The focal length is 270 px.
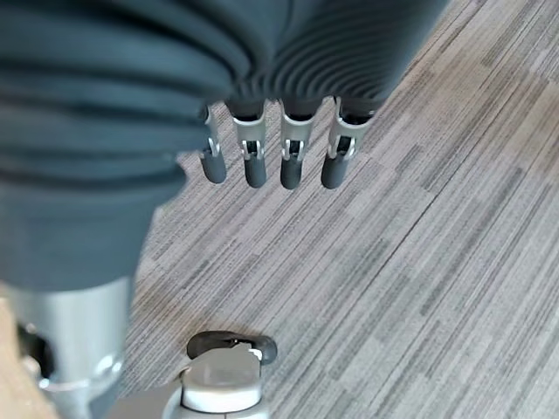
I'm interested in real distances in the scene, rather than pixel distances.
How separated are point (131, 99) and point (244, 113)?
0.093m

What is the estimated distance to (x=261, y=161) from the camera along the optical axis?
7.24 inches

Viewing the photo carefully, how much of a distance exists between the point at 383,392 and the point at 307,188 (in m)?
0.431

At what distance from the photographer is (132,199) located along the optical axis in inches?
2.42

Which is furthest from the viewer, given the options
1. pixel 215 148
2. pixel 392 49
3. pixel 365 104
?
pixel 215 148

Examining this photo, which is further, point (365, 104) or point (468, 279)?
point (468, 279)

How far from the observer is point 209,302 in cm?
57.3

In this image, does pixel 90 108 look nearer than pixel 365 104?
Yes

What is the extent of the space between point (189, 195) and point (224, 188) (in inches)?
3.24

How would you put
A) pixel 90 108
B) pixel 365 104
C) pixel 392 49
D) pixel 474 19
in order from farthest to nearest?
pixel 474 19 → pixel 365 104 → pixel 392 49 → pixel 90 108

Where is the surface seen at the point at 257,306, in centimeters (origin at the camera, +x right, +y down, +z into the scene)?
(-1.9, 17.3, 56.8)

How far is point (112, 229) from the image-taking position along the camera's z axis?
0.063 m

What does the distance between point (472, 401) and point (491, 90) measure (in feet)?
2.178

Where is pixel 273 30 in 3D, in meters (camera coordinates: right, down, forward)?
(0.002, -0.043, 0.062)

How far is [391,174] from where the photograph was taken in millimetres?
612

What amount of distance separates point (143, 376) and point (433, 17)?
655 millimetres

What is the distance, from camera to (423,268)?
566 mm

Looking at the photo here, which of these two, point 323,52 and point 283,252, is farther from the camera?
point 283,252

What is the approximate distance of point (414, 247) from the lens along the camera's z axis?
0.576 meters

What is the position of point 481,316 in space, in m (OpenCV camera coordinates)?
(0.421, 0.183, 0.540)

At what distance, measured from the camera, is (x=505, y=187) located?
0.584 m

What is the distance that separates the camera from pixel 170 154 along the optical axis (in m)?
0.064

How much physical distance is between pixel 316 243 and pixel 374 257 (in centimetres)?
12.2
